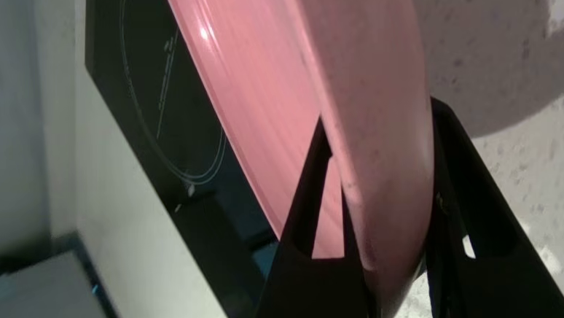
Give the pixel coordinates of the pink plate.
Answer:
(283, 10)

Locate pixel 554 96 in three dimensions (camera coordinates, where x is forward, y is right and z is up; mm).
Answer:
(167, 102, 23)

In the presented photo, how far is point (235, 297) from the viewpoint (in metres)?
0.477

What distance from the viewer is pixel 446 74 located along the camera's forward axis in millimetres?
203

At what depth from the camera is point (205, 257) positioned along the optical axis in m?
0.499

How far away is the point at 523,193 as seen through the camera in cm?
19.1

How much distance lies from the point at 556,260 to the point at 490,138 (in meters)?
0.058

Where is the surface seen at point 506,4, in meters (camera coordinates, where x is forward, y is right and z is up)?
(0.169, 0.085, 0.059)

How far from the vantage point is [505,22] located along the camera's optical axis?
173mm

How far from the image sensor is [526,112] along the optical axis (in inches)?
7.01

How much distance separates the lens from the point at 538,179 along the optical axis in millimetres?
184

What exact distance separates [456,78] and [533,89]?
0.114ft

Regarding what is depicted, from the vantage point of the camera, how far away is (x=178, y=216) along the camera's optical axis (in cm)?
52.4

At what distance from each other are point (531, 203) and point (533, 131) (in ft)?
0.104
